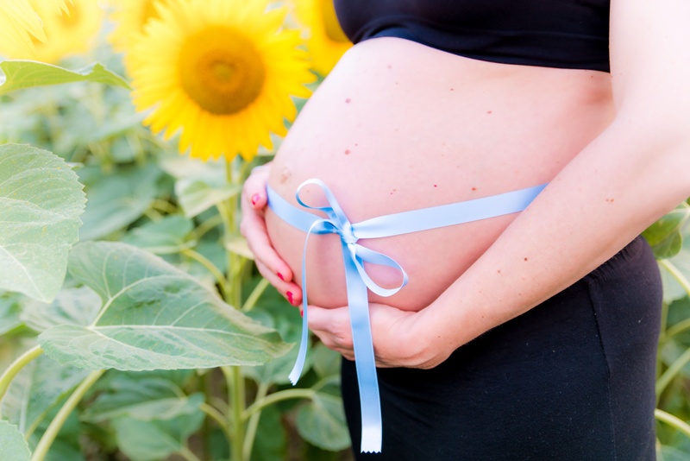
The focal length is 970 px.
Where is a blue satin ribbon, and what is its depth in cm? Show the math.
Location: (365, 282)
Edges: (295, 383), (414, 210)
Span in the image = √((414 - 295)² + (383 - 210)²) = 210 px
Actual span ≈ 19.2 cm
Depth = focal length × actual span / span in the image = 970 × 19.2 / 210 = 88.7 cm
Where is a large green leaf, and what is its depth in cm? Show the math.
Location: (154, 318)
Edges: (44, 331), (289, 347)
Span in the image = √((289 - 44)² + (347 - 331)²) = 246 px
Actual span ≈ 24.9 cm
Depth = focal length × actual span / span in the image = 970 × 24.9 / 246 = 98.2 cm
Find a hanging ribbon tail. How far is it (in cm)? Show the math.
Location: (363, 356)
Edges: (344, 243), (375, 451)
Span in the image = √((375 - 344)² + (451 - 243)²) = 210 px
Actual span ≈ 19.2 cm
Depth = focal length × actual span / span in the image = 970 × 19.2 / 210 = 88.7 cm
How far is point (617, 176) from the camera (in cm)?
75.9
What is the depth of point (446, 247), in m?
0.880
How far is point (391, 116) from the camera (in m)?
0.915
